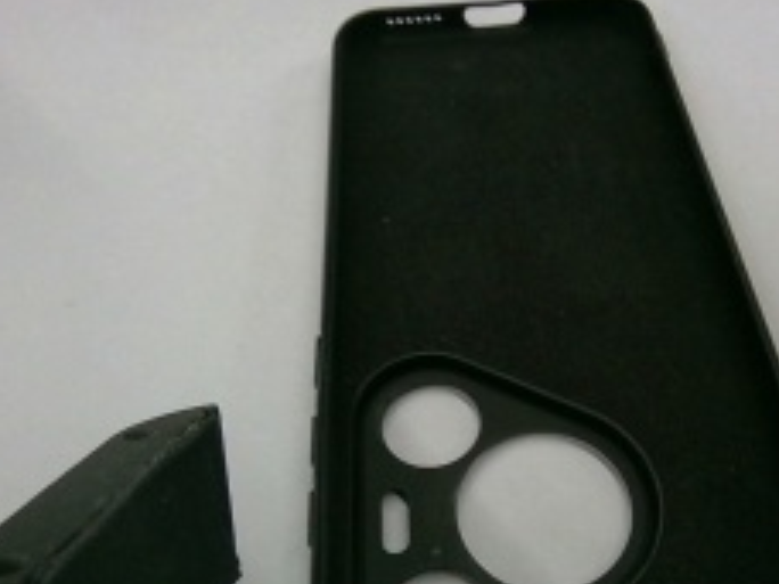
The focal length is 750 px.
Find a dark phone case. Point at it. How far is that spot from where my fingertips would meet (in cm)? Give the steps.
Where the fingertips would meet: pixel (552, 432), depth ~ 11.2 cm
Dark phone case: pixel (538, 288), depth ~ 14.6 cm
Forward = object depth - fingertip depth = 14.6 - 11.2 = 3.4 cm
Right of the fingertips ~ 0.0 cm
Down from the fingertips ~ -2.6 cm
Straight-line distance = sqrt(forward**2 + right**2 + down**2) = sqrt(3.4**2 + 0.0**2 + (-2.6)**2) = 4.3 cm
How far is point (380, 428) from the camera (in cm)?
13.1
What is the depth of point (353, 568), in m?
0.12
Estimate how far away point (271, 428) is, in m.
0.13
